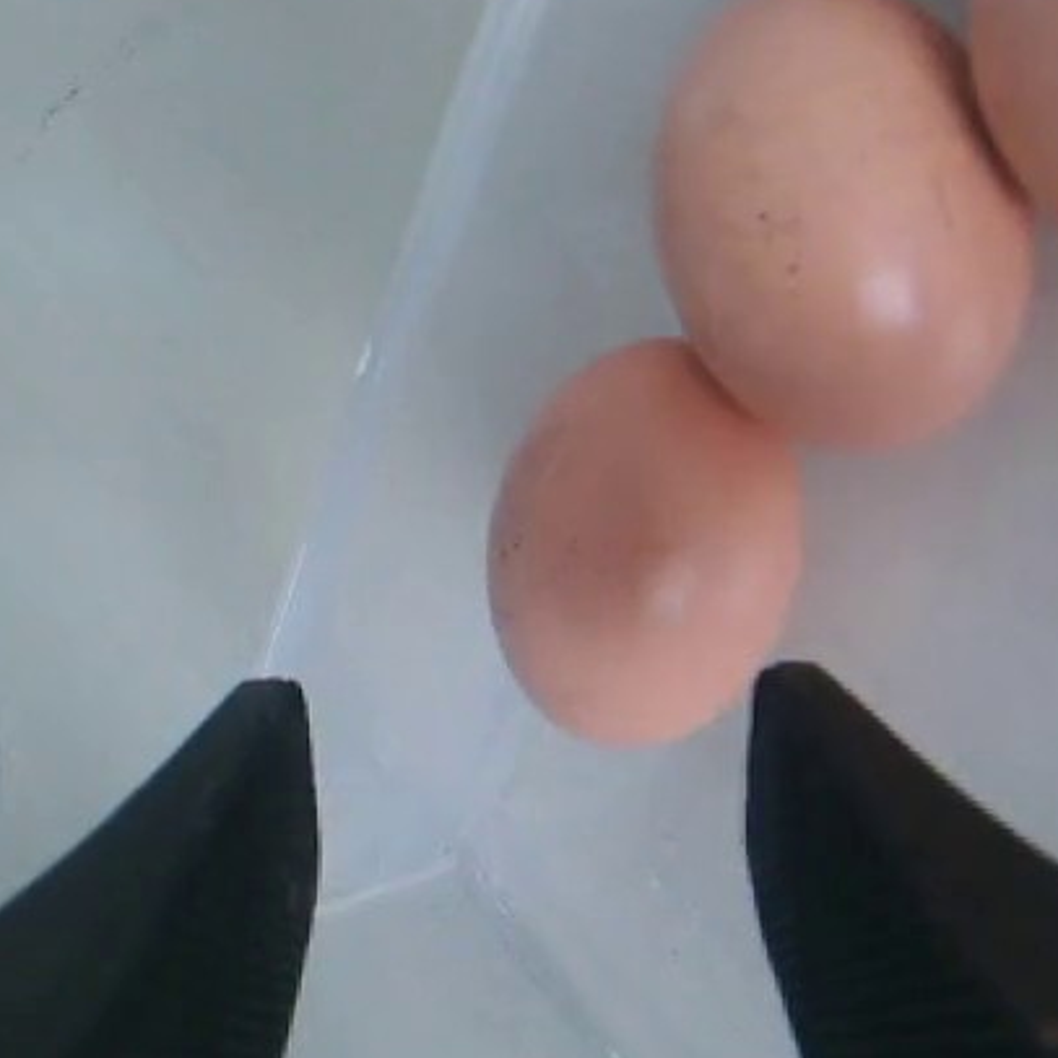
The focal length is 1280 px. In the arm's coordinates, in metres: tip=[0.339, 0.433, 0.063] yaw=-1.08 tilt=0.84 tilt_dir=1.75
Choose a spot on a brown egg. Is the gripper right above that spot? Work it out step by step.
Brown egg: pixel (846, 250)
Spot straight below the gripper: (949, 611)
Gap right in the picture ~ 0.006 m (as if seen from straight overhead; perspective puts the point's pixel left of the landing spot)
Gap up in the picture ~ 0.049 m
Picture right, in the arm's axes = (cos(yaw), sin(yaw)) = (cos(-1.08), sin(-1.08)) = (0.471, -0.882)
Picture up, in the arm's axes = (-sin(yaw), cos(yaw)) = (0.882, 0.471)
Move = gap right * picture right + gap up * picture up = 0.006 * (0.471, -0.882) + 0.049 * (0.882, 0.471) = (0.046, 0.018) m
Goal = tip + move = (0.339, 0.433) + (0.046, 0.018) = (0.385, 0.451) m
Length of the move = sqrt(0.046**2 + 0.018**2) = 0.049 m
Lined up (within 0.02 m)? 0.049 >= 0.02, so no
